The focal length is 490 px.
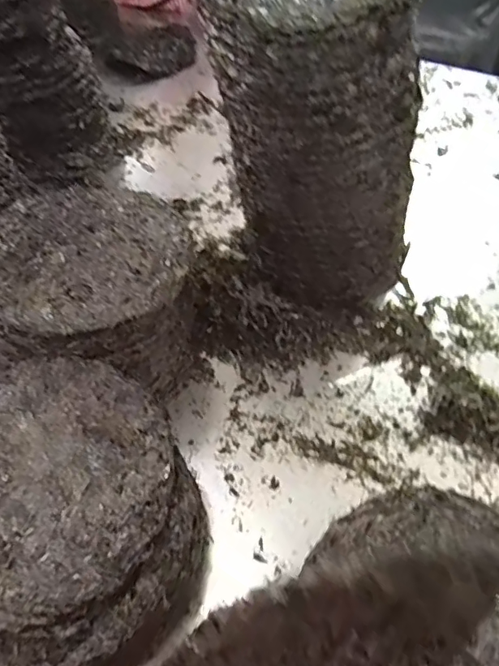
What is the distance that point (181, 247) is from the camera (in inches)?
18.39

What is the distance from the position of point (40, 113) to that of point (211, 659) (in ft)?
2.59

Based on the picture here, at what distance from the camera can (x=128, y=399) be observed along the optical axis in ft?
1.33

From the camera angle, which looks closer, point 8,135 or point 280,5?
point 280,5

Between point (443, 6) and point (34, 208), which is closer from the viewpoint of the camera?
point (34, 208)

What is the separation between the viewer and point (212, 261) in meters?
0.65

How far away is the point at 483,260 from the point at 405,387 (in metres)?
0.24

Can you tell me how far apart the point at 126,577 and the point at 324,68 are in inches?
16.77

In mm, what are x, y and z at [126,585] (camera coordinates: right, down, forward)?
(-85, 174, 340)

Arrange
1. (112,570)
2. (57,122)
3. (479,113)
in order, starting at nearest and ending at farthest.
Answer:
(112,570) → (57,122) → (479,113)

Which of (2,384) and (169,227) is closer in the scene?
(2,384)

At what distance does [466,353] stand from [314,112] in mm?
322

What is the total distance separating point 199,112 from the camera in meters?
0.88

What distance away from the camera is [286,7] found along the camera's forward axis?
39.9 cm

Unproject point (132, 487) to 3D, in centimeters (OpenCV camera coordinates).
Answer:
(-8.9, 11.7, 37.4)

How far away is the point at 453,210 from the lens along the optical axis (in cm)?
71.6

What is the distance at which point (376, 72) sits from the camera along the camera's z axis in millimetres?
429

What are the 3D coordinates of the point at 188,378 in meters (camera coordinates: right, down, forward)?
(-0.069, 0.051, 0.557)

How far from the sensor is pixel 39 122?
0.76 m

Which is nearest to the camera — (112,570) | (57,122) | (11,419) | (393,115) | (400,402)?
(112,570)

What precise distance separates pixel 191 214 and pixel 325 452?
400 millimetres

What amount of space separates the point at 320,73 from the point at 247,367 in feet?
1.00

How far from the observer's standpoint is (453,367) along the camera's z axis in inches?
21.94
